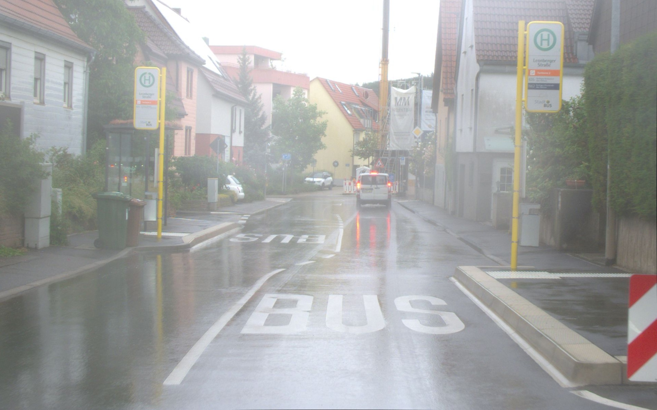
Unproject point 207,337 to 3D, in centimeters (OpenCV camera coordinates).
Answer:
(-110, 127, 1094)

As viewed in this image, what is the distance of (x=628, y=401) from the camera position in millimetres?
8091

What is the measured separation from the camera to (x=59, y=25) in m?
31.5

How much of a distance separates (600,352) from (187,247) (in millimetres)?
16563

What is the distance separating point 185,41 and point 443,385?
4749 cm

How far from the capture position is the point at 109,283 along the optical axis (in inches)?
884

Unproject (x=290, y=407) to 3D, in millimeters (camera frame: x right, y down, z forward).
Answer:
(-238, 1365, 7786)

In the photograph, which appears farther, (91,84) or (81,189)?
(91,84)

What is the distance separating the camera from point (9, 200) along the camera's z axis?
773 inches

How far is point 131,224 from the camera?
22.5 metres

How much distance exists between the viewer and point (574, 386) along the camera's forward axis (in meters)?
8.17

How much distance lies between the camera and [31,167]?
2046cm

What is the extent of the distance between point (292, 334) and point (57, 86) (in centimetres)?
2020

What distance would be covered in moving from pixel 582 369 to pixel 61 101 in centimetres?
2448

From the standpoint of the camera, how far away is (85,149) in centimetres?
3345

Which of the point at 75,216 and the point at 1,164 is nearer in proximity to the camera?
the point at 1,164

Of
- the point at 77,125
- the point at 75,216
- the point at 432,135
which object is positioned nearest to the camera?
the point at 75,216

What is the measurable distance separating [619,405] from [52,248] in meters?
15.1

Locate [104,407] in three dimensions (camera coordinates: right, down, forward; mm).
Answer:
(-1460, 1352, 7703)

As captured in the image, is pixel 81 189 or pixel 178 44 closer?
pixel 81 189

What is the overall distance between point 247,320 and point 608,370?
17.6 feet

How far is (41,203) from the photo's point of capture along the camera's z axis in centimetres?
2111

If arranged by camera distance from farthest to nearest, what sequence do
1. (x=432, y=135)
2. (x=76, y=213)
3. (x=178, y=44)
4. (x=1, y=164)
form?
(x=432, y=135), (x=178, y=44), (x=76, y=213), (x=1, y=164)
